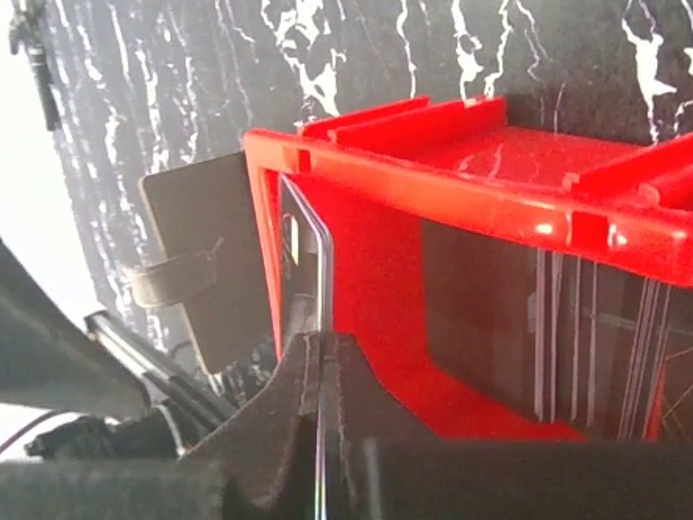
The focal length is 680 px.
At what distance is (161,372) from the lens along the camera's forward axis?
70.5 cm

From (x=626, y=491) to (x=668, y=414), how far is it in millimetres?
189

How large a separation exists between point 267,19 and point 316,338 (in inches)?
9.03

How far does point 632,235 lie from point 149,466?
0.092 meters

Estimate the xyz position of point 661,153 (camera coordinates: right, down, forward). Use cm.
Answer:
(6.1, -2.1, 13.2)

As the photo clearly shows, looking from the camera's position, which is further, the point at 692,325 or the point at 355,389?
the point at 692,325

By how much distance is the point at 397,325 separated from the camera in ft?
0.824

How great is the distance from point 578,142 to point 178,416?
55.0 centimetres

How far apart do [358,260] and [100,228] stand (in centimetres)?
56.3

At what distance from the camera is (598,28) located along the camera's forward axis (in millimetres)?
187

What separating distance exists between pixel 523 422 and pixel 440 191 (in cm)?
12.1

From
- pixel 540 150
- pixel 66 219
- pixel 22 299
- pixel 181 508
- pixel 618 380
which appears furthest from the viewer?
pixel 66 219

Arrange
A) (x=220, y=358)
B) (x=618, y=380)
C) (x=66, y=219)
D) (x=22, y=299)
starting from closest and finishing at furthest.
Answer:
1. (x=618, y=380)
2. (x=22, y=299)
3. (x=220, y=358)
4. (x=66, y=219)

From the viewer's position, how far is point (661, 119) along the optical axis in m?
0.180

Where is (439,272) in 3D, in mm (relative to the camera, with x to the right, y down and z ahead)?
(33, 4, 245)

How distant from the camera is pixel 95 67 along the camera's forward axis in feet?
1.856

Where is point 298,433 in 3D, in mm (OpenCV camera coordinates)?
(-6, 22, 87)

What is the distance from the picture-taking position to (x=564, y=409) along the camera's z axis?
0.222 metres

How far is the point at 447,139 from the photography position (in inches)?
7.73

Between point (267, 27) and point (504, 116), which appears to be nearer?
point (504, 116)

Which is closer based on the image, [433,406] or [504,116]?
[504,116]

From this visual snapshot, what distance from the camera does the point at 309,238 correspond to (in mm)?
168

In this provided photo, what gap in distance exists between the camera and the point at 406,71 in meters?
0.255
